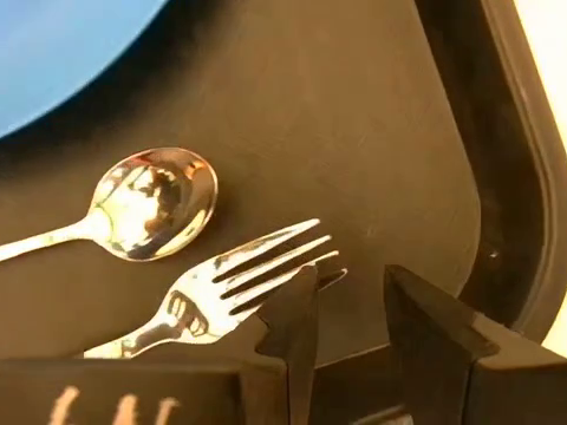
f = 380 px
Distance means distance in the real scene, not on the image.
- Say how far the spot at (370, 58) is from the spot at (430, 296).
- roughly 8.8 centimeters
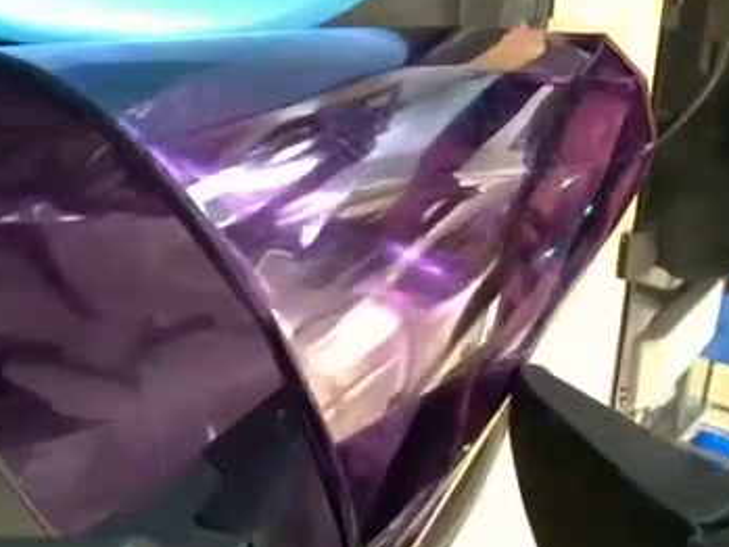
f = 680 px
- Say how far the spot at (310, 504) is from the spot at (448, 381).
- roughly 2.4 centimeters
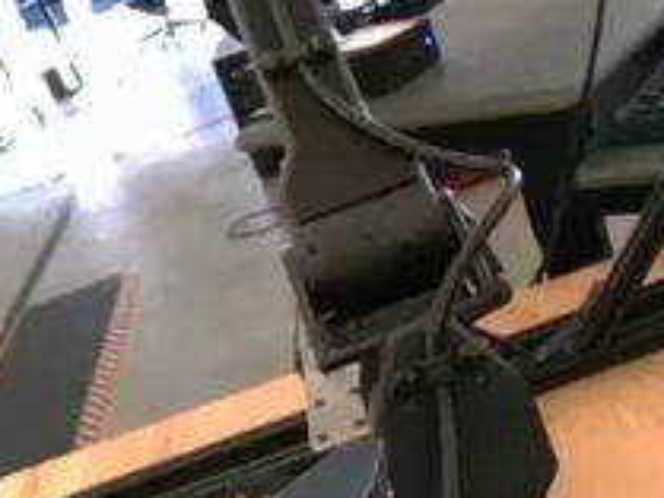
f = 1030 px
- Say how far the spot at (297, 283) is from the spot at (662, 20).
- roughly 79.7 centimeters
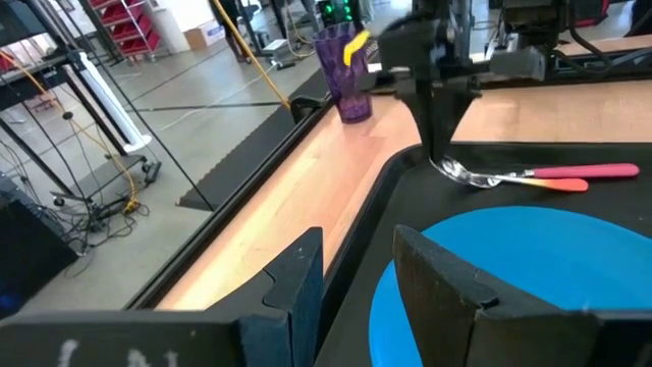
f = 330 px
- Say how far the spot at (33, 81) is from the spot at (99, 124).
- roughly 57.2 centimeters
